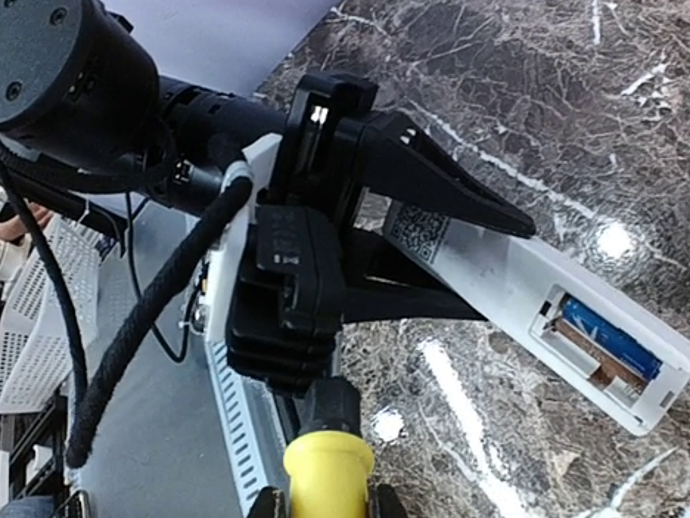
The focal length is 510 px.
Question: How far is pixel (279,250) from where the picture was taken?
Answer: 0.122 m.

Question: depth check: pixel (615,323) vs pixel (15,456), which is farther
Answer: Pixel (15,456).

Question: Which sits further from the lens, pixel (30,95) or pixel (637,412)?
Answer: Pixel (637,412).

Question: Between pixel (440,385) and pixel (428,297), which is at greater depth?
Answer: Pixel (440,385).

